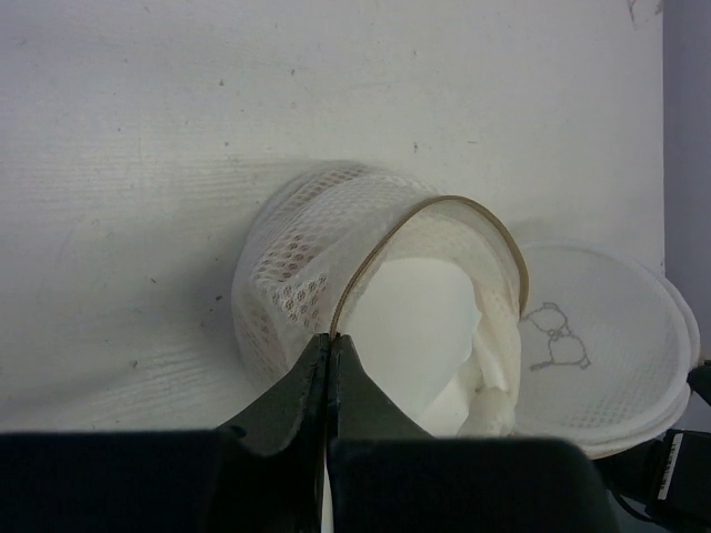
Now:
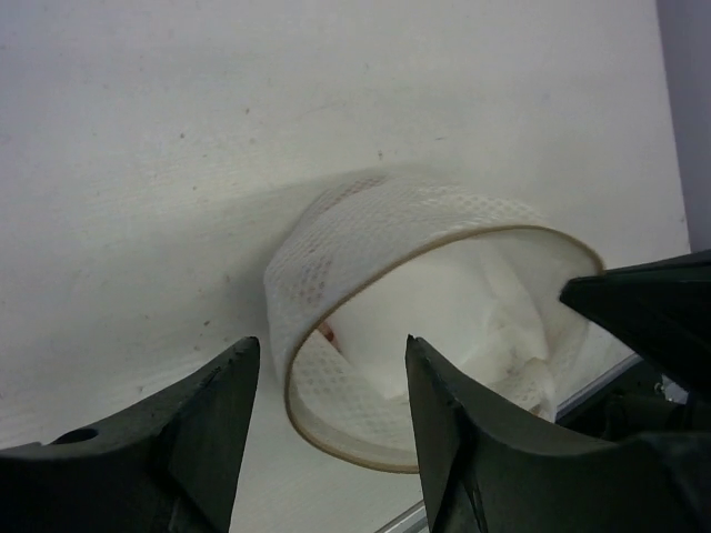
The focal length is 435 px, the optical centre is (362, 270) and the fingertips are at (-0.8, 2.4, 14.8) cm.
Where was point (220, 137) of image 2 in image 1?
[261, 94]
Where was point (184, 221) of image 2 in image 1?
[211, 178]
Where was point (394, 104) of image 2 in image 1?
[435, 98]
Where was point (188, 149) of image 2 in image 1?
[226, 98]
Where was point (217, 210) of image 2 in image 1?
[247, 172]
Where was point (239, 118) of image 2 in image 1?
[283, 77]
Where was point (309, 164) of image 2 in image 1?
[345, 143]
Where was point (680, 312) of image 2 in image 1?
out of view
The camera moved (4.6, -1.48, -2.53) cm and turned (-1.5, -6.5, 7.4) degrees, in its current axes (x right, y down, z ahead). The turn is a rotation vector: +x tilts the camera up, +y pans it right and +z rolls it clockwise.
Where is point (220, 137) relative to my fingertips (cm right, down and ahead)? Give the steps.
Same point in image 1: (261, 94)
Lens distortion: small
With the camera's turn undone = (261, 94) rotated by (1.5, 6.5, -7.4) degrees = (289, 96)
Shift in x = 289 − 220 = 69 px
Pixels from centre = 289 − 362 = -73 px
Depth = (focal length × move right − pixels from centre × move ahead) / shift = (435 × 4.6 − (-73) × (-2.53)) / 69 = (2001 − 184.69) / 69 = 1816.31 / 69 = 26.3 cm
Right of the camera = (x − centre x) × depth / focal length = (220 − 362) × 26.3 / 435 = -8.6 cm
Down from the camera = (y − centre y) × depth / focal length = (137 − 270) × 26.3 / 435 = -8.0 cm
Offset = (right, down, depth) − fingertips = (-8.6, -8.0, 26.3) − (-0.8, 2.4, 14.8) = (-7.8, -10.4, 11.5) cm
If I closed now, would that point be between the fingertips? no
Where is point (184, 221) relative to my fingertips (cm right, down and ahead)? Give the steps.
Same point in image 1: (211, 178)
Lens distortion: small
With the camera's turn undone = (211, 178) rotated by (1.5, 6.5, -7.4) degrees = (253, 186)
Shift in x = 253 − 184 = 69 px
Pixels from centre = 253 − 362 = -109 px
Depth = (focal length × move right − pixels from centre × move ahead) / shift = (435 × 4.6 − (-109) × (-2.53)) / 69 = (2001 − 275.77) / 69 = 1725.23 / 69 = 25.0 cm
Right of the camera = (x − centre x) × depth / focal length = (184 − 362) × 25.0 / 435 = -10.2 cm
Down from the camera = (y − centre y) × depth / focal length = (221 − 270) × 25.0 / 435 = -2.8 cm
Offset = (right, down, depth) − fingertips = (-10.2, -2.8, 25.0) − (-0.8, 2.4, 14.8) = (-9.4, -5.2, 10.2) cm
If I closed now, would that point be between the fingertips? no
